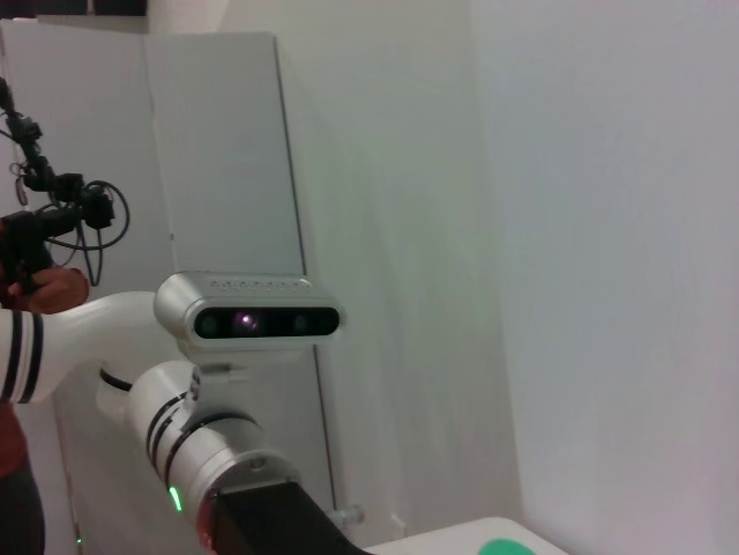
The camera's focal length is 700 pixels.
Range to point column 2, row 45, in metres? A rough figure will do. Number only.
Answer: 1.87
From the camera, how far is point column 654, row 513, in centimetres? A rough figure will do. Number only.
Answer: 63
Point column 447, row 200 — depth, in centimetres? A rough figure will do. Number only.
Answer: 121
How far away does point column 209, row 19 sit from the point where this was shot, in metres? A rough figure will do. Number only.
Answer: 2.88
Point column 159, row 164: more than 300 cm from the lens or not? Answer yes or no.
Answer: no
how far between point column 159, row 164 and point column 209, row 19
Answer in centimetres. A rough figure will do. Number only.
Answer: 118
